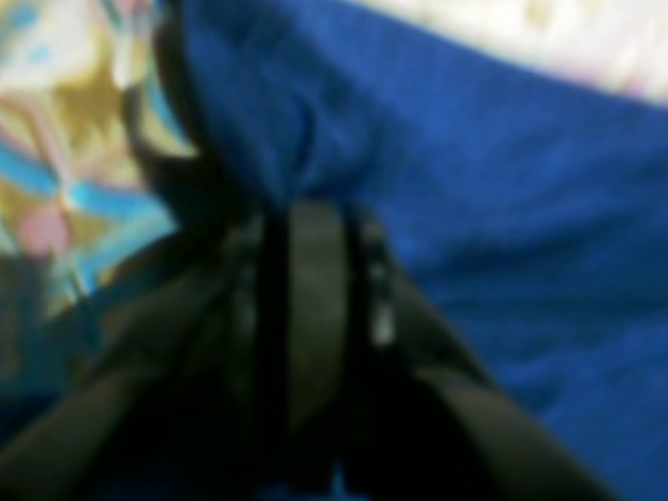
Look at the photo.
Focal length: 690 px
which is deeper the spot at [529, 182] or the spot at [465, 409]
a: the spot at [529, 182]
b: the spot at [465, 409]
a
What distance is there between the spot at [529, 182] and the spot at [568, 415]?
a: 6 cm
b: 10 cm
a
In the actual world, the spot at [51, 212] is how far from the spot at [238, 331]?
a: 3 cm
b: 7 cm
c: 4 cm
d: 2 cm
b
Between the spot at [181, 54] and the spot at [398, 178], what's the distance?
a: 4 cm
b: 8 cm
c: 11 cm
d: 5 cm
d
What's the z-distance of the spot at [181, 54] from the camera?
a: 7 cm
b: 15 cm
b
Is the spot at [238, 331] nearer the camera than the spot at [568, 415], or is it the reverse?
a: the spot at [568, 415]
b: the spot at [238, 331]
b
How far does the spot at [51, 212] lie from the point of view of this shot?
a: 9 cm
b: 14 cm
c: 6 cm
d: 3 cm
b
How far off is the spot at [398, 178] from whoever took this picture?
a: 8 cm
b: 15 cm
b
